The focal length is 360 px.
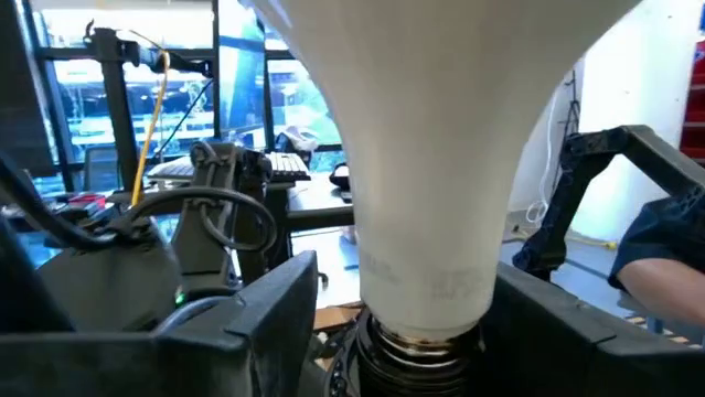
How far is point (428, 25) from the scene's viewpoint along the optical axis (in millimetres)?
48

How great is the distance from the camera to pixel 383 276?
0.246ft

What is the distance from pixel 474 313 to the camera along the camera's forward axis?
76 millimetres

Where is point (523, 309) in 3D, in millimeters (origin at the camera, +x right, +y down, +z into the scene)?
(35, 23, 73)

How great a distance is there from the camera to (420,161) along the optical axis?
0.060 meters

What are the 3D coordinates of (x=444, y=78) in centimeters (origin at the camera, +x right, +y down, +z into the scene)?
(1.3, -1.8, 5.2)

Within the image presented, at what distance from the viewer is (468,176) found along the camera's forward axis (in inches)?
2.43

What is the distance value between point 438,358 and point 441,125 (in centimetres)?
5.4

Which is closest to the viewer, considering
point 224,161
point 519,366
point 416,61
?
point 416,61

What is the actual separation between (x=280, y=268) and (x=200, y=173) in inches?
11.60

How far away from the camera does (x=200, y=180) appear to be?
0.342m

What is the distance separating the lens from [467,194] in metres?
0.063

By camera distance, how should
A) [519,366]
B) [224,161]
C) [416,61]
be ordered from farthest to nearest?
[224,161], [519,366], [416,61]

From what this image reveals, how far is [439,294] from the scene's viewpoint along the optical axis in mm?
72

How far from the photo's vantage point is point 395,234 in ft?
0.226

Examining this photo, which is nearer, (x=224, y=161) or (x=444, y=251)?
(x=444, y=251)

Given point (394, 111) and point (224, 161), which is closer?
point (394, 111)

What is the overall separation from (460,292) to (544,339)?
0.017 m

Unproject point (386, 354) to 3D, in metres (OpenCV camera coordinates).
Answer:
(0.008, 0.037, 0.084)

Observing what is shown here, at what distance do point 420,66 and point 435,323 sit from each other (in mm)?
51

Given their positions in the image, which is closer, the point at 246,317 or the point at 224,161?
the point at 246,317

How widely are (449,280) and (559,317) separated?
2.0 centimetres

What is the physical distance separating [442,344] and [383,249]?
2.8 centimetres
